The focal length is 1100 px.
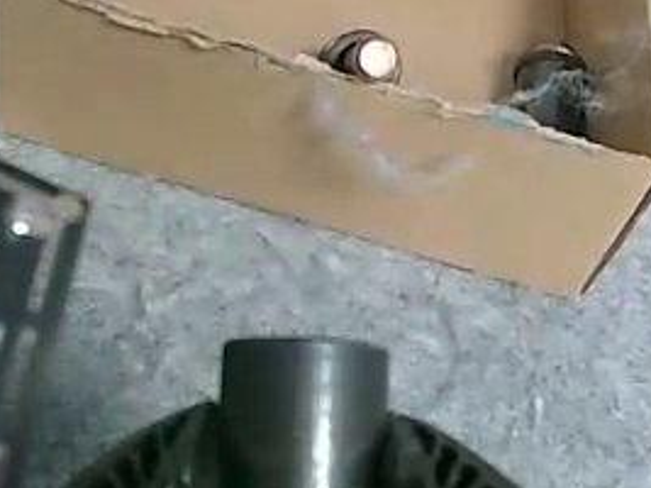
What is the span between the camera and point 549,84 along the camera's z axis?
11.69 inches

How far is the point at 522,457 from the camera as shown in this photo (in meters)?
0.238

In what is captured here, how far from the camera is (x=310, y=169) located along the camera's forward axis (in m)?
0.251

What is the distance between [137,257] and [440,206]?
7.0 cm

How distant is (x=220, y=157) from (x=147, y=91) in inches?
0.91

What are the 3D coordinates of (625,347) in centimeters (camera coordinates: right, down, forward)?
(7.3, 2.5, 26.7)

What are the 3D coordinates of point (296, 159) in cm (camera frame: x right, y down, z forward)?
(-0.7, -1.9, 25.0)

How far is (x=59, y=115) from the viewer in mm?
253

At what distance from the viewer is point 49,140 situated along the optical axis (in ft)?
0.851

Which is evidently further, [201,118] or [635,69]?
[635,69]

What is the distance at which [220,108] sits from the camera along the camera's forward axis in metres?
0.241

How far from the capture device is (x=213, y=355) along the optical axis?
235 millimetres

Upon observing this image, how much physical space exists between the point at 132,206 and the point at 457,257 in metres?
0.078

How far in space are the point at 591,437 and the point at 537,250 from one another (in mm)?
46

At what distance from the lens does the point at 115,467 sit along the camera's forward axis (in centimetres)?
11.3

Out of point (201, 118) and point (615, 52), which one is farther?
point (615, 52)

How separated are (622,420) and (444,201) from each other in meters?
0.065

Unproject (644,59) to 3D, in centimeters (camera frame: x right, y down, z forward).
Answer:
(7.8, -4.5, 26.7)

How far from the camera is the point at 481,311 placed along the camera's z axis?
263 mm

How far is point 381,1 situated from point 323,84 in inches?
4.35
